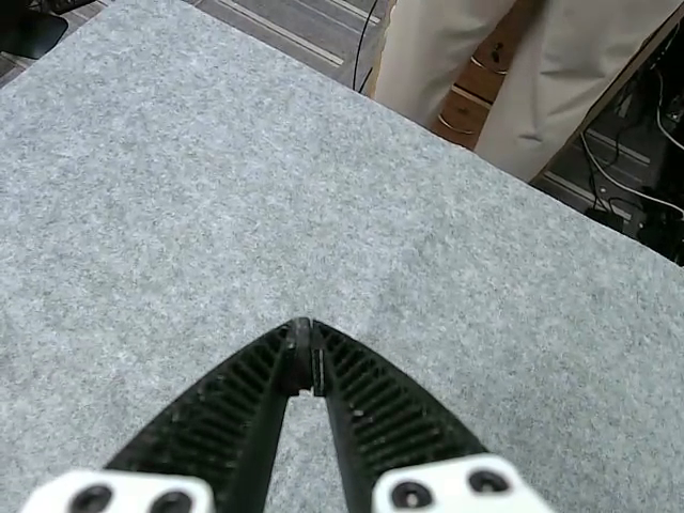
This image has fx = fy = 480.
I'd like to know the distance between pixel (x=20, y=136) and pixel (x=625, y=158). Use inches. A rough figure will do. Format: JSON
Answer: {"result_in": 58}
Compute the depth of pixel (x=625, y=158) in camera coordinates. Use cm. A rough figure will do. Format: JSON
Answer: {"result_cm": 137}
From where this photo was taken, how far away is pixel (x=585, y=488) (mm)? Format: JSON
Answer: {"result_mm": 332}
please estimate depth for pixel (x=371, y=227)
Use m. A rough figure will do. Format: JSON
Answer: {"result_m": 0.41}
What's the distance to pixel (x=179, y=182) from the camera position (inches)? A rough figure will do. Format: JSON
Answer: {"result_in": 16}
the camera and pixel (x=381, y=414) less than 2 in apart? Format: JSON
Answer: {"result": false}
